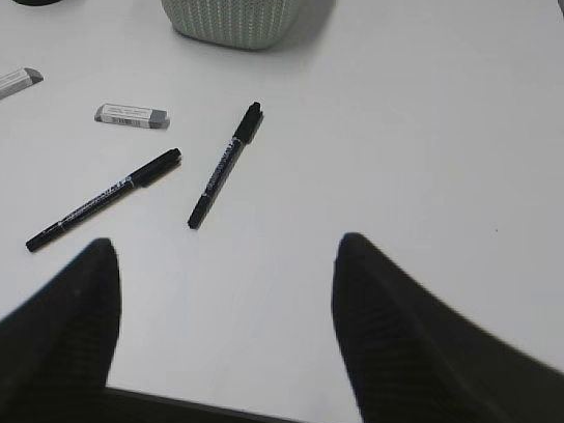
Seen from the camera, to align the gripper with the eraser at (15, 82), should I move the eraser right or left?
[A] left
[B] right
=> B
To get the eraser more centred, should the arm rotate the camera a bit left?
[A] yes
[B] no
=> A
